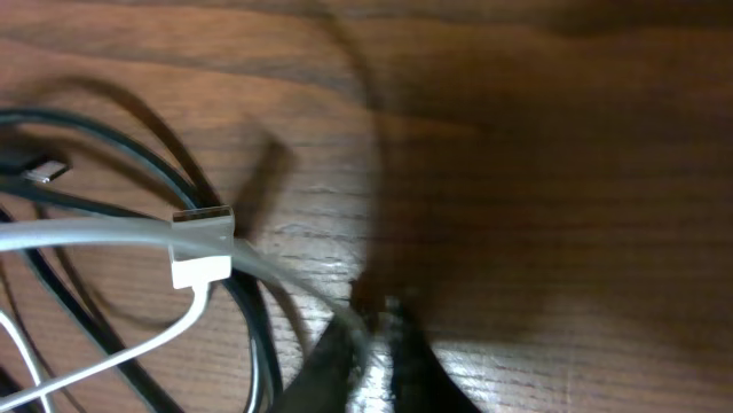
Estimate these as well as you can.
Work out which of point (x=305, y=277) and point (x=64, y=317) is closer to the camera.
point (x=305, y=277)

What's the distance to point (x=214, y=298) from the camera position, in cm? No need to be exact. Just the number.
11

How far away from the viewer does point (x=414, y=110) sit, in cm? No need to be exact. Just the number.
8

